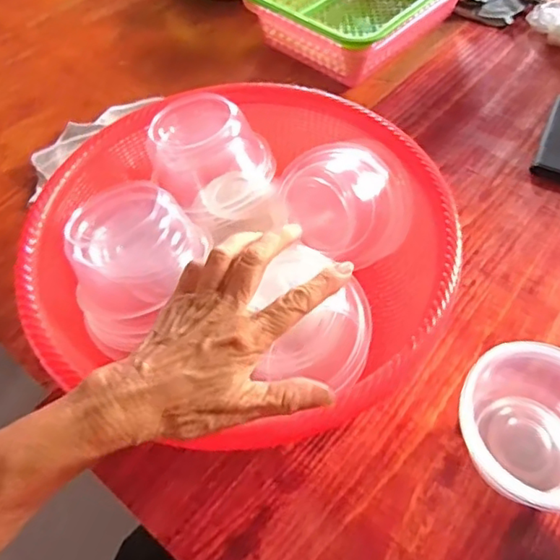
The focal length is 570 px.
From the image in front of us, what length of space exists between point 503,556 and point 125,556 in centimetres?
33.1

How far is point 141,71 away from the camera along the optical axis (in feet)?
2.57

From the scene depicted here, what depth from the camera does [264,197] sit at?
527 millimetres

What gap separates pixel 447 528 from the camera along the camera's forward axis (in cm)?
45.7

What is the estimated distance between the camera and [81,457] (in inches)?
12.85

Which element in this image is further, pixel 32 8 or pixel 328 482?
pixel 32 8

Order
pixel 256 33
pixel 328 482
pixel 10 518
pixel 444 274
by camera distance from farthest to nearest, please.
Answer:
pixel 256 33
pixel 328 482
pixel 444 274
pixel 10 518

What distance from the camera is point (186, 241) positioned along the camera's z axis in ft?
1.53

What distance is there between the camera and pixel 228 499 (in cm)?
47.5

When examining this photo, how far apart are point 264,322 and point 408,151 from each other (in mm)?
244

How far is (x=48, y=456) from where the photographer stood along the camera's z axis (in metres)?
0.33

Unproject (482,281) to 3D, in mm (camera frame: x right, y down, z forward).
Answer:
(203, 1, 570)

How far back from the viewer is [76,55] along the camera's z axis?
79.8 cm

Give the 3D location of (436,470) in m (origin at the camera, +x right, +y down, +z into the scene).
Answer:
(0.126, 0.150, 0.477)

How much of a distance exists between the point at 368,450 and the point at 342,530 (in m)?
0.06

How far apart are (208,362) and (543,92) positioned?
24.32 inches

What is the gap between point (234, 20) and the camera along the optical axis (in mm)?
845

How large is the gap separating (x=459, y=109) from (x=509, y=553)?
19.90 inches

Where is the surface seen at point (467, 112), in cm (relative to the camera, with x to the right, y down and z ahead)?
(24.2, -21.6, 71.0)

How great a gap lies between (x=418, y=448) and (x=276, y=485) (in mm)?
119

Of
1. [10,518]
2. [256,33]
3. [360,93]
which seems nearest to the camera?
[10,518]

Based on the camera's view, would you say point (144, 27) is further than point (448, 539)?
Yes

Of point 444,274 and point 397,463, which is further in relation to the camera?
point 397,463
